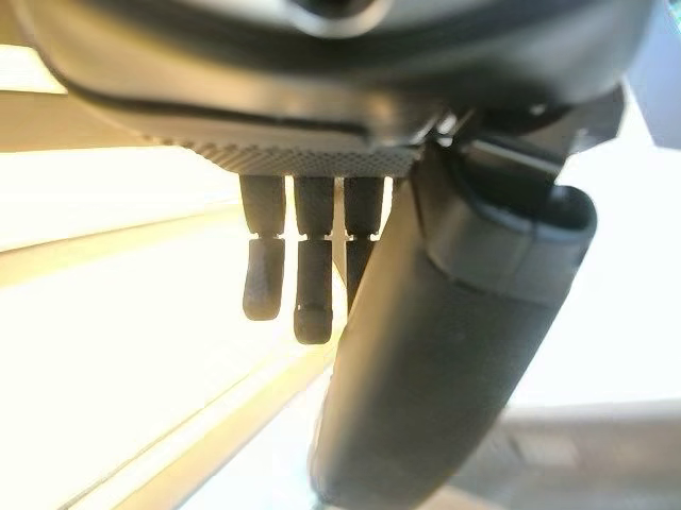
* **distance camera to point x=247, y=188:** 11.6 cm
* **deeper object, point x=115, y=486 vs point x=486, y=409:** point x=115, y=486
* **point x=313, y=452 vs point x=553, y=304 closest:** point x=553, y=304
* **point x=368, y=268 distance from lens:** 7.5 cm
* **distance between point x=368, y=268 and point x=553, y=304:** 3.7 cm
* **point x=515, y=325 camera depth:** 6.3 cm
